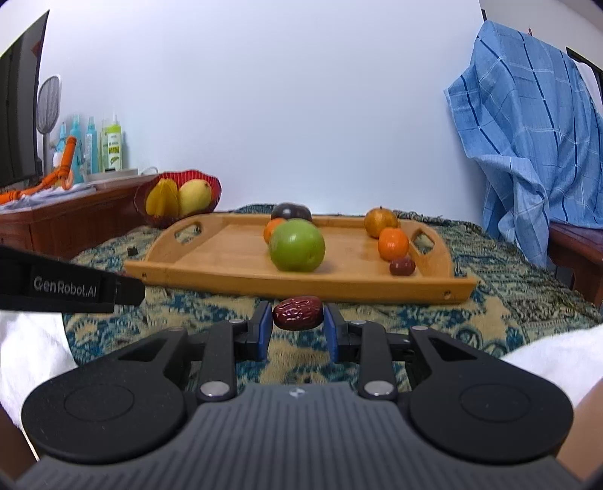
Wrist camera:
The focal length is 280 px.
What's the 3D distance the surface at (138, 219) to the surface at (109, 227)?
I'd say 10.2 centimeters.

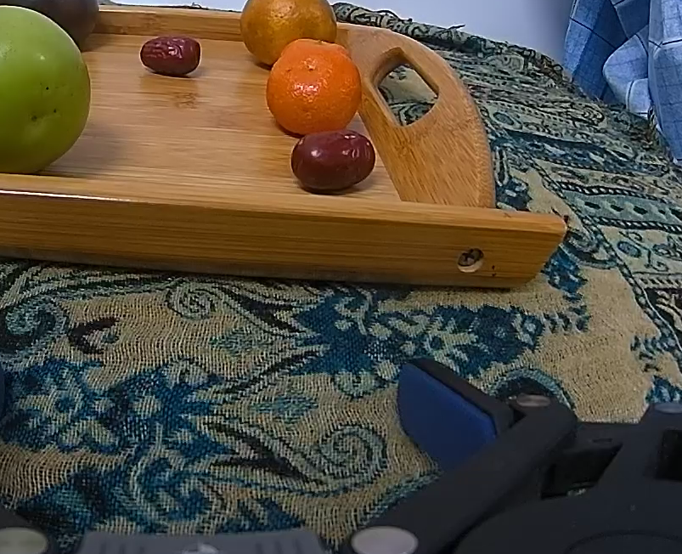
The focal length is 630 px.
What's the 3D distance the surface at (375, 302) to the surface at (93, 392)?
I'd say 8.8 centimeters.

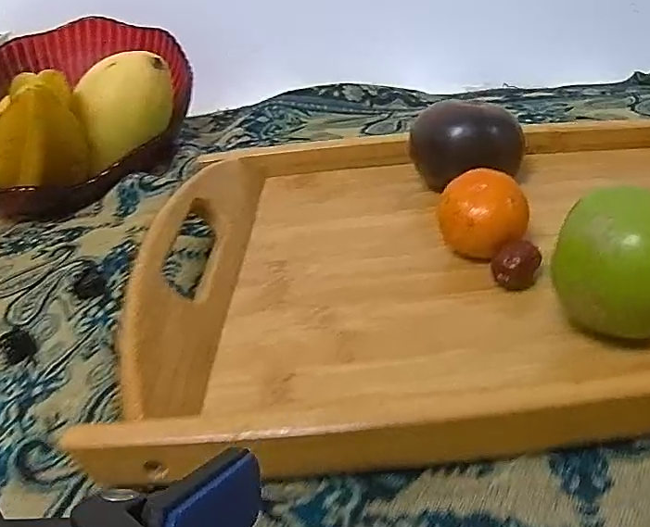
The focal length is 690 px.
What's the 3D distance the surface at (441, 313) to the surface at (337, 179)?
I'd say 16.0 centimeters.

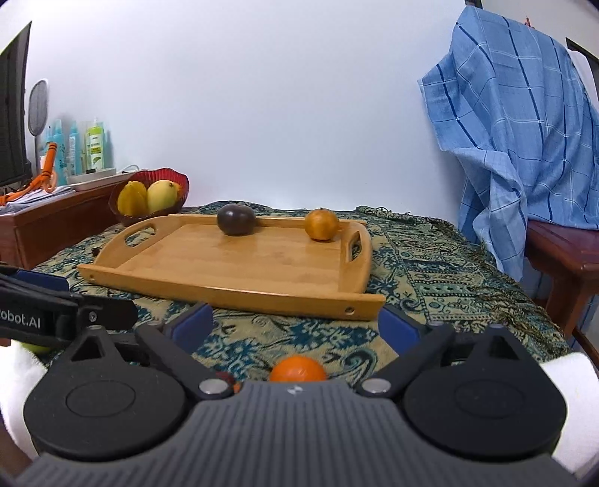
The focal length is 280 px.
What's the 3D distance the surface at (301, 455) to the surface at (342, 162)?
I'd say 76.1 centimeters.

